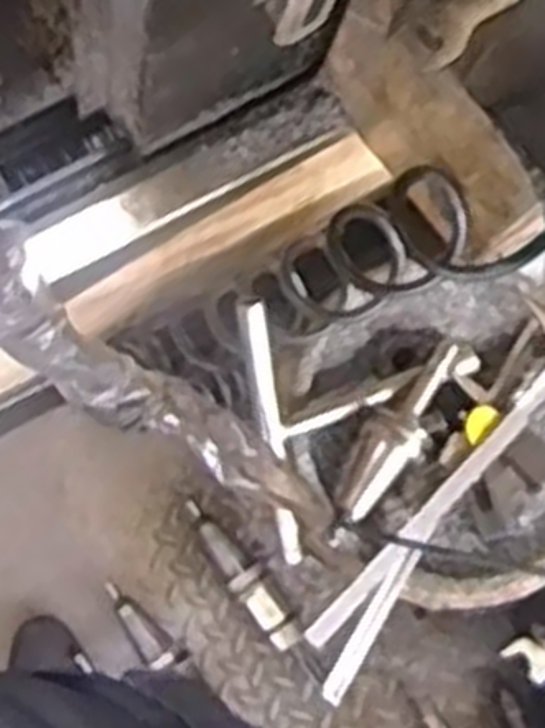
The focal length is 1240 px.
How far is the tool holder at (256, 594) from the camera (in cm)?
139.3
